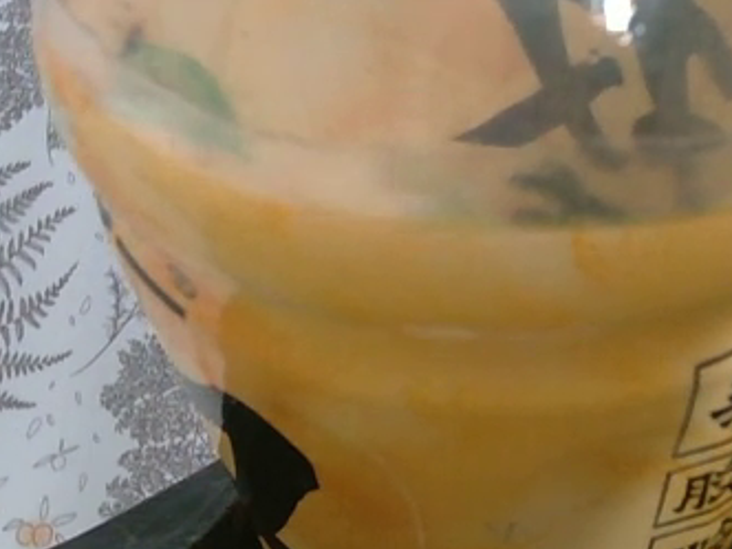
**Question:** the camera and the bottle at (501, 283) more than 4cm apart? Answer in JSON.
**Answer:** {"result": true}

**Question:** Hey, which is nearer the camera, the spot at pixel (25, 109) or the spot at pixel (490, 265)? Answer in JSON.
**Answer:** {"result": "spot at pixel (490, 265)"}

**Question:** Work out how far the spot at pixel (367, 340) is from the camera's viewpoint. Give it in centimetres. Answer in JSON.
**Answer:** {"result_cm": 6.2}

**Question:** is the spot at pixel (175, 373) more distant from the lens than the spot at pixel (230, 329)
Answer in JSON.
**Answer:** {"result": true}

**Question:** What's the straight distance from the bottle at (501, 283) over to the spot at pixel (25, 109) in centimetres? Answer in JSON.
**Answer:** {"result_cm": 45.7}

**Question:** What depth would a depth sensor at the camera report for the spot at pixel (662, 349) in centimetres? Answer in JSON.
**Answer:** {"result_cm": 6.0}

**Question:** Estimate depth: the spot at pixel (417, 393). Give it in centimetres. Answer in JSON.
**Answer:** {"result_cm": 6.3}

